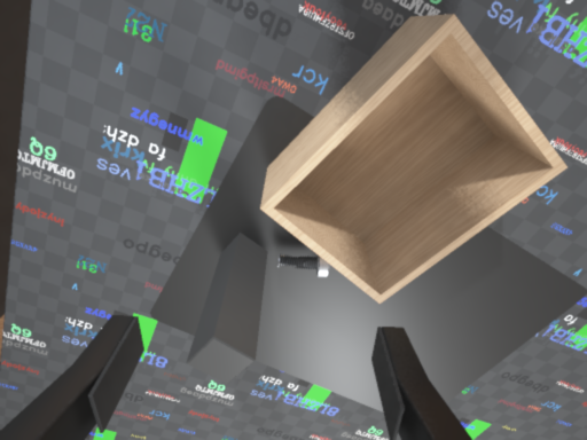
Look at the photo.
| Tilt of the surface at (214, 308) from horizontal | 89° |
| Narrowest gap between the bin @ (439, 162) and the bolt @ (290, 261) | 2 centimeters |
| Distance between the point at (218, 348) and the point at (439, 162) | 20 centimeters |
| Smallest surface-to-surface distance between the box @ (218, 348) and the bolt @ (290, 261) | 1 centimeter |
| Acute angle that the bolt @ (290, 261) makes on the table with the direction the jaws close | 2° |
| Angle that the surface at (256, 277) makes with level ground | 90° |
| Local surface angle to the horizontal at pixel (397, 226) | 90° |
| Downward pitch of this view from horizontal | 61° |
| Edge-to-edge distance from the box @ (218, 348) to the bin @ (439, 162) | 6 centimeters |
